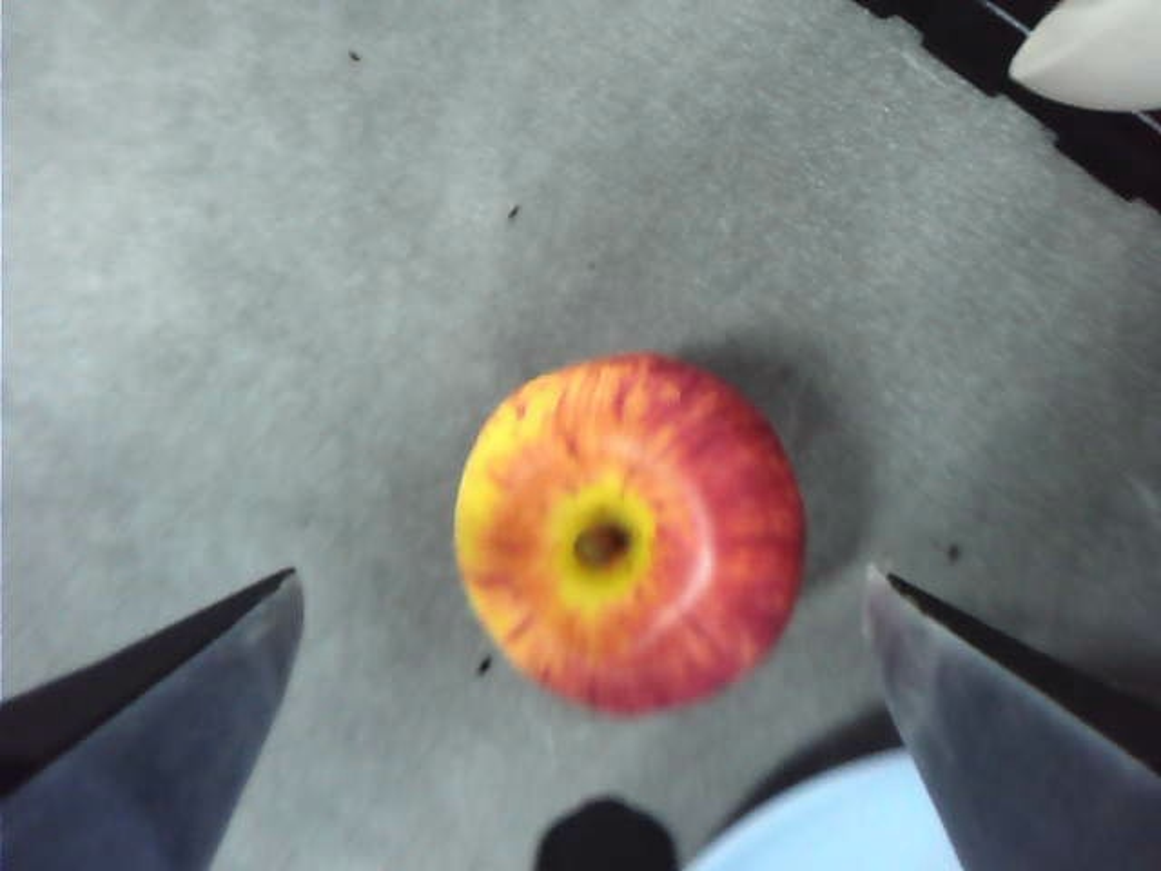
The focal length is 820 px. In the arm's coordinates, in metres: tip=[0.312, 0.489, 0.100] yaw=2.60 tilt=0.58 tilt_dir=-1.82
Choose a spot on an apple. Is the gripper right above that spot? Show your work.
Apple: pixel (630, 527)
Spot straight below the gripper: (606, 590)
Gap right in the image ≈ 0.005 m
Gap up in the image ≈ 0.011 m
Image right, in the arm's axes = (cos(yaw), sin(yaw)) = (cos(2.60), sin(2.60)) = (-0.857, 0.516)
Image up, in the arm's axes = (-sin(yaw), cos(yaw)) = (-0.516, -0.857)
Move = gap right × image right + gap up × image up = 0.005 × (-0.857, 0.516) + 0.011 × (-0.516, -0.857) = (-0.010, -0.007) m
New position = tip + move = (0.312, 0.489) + (-0.010, -0.007) = (0.302, 0.482) m
Distance to move = √((-0.010)² + (-0.007)²) = 0.012 m
Lined up (within 0.02 m)? 0.012 < 0.02, so yes
